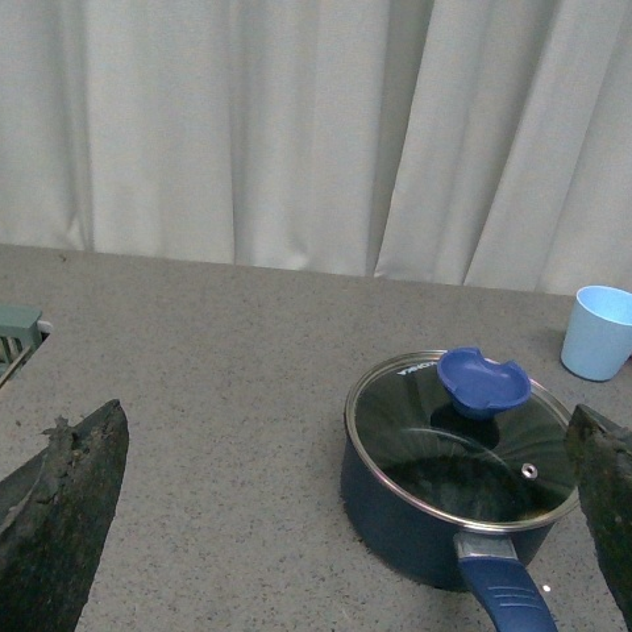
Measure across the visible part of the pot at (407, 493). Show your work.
Real size ≈ 14.9 cm
Opposite edges: (342, 468), (572, 509)
Size in the image = √((572 − 342)² + (509 − 468)²) = 234 px
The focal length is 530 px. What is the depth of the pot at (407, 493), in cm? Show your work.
Depth = focal length × real size ÷ size in the image = 530 × 14.9 ÷ 234 = 33.7 cm
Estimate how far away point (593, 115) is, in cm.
60.9
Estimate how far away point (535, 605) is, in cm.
27.0
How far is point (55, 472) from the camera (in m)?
0.08
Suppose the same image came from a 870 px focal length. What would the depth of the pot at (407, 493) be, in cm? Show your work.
Depth = focal length × real size ÷ size in the image = 870 × 14.9 ÷ 234 = 55.4 cm
